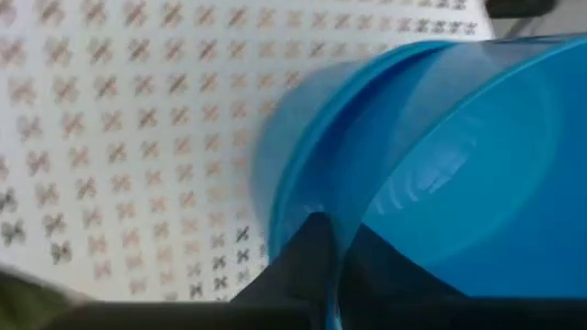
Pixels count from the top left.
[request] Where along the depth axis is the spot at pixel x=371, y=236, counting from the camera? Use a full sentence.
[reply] The camera sees the spot at pixel x=371, y=236 at a depth of 0.086 metres.
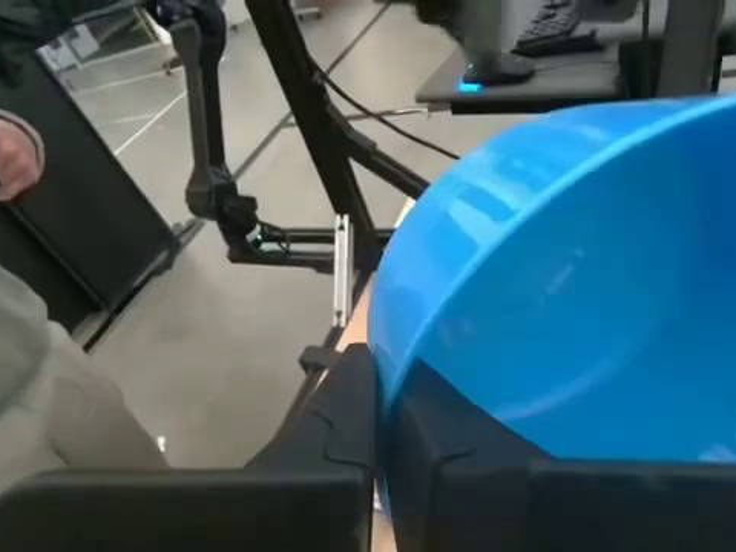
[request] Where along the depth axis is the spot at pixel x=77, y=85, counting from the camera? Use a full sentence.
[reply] The camera sees the spot at pixel x=77, y=85 at a depth of 4.684 metres.
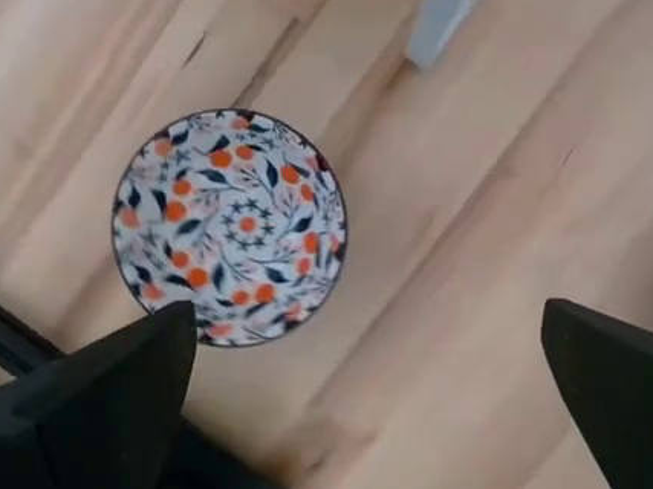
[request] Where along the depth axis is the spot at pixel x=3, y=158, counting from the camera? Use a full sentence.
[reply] The camera sees the spot at pixel x=3, y=158 at a depth of 0.309 metres.
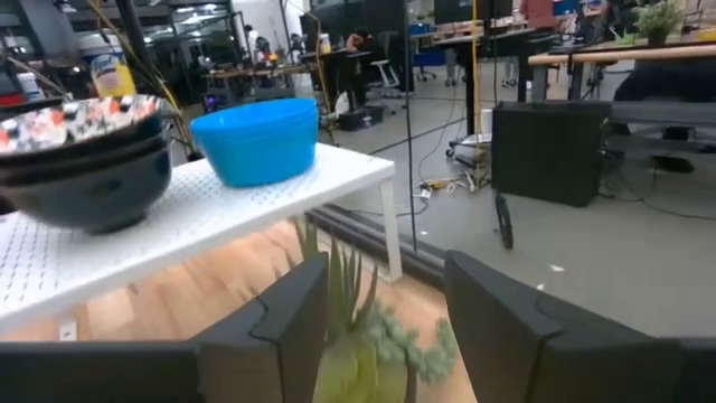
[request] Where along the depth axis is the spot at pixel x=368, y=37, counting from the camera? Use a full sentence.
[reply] The camera sees the spot at pixel x=368, y=37 at a depth of 5.217 metres.
